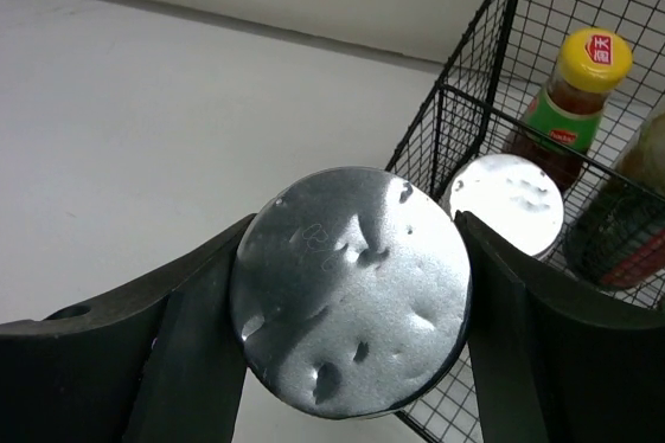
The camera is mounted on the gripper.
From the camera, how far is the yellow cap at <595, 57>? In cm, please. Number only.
22.0
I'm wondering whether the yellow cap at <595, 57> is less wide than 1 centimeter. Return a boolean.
False
